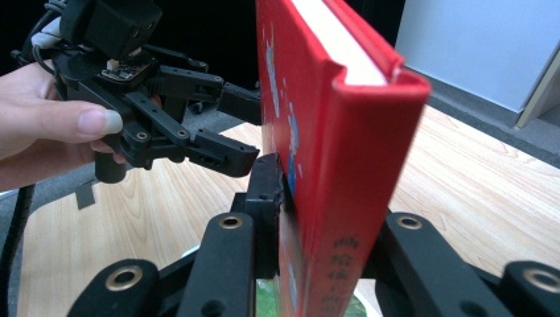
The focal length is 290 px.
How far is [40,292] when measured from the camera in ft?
0.96

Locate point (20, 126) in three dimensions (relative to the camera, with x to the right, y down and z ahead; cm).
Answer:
(-14.0, -1.7, 15.4)

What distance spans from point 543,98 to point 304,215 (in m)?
1.66

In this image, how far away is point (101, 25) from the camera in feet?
0.53

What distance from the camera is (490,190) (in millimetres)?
341

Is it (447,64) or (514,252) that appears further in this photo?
(447,64)

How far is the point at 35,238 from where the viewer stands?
1.132ft

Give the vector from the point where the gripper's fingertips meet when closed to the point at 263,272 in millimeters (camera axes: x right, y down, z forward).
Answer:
(-13, 25, -33)

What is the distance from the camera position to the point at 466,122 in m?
1.37

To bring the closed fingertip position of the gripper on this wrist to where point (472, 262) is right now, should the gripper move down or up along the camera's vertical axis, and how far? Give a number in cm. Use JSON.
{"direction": "down", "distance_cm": 9.5}

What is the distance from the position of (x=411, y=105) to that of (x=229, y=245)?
0.04 meters

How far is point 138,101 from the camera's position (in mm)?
172

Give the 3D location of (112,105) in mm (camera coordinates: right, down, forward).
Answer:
(-91, -29, 157)

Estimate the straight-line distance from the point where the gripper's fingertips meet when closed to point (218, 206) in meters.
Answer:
0.26

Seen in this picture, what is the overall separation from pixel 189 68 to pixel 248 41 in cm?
133.1

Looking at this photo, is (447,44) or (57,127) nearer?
(57,127)

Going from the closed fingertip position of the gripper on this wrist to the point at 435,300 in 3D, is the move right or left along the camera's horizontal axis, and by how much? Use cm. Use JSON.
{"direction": "right", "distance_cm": 1.7}

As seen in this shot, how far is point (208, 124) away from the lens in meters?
1.57

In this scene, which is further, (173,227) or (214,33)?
(214,33)

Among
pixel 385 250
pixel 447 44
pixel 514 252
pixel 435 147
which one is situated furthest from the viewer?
pixel 447 44

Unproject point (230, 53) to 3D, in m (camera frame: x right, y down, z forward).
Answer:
(-0.242, -0.523, 1.426)

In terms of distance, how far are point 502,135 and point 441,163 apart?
121.0cm

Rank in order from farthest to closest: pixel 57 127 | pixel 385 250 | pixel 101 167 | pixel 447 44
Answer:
pixel 447 44
pixel 101 167
pixel 57 127
pixel 385 250

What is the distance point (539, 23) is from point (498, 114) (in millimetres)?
404

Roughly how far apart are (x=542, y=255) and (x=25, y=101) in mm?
434

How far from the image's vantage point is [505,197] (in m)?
0.33

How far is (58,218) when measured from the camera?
14.37 inches
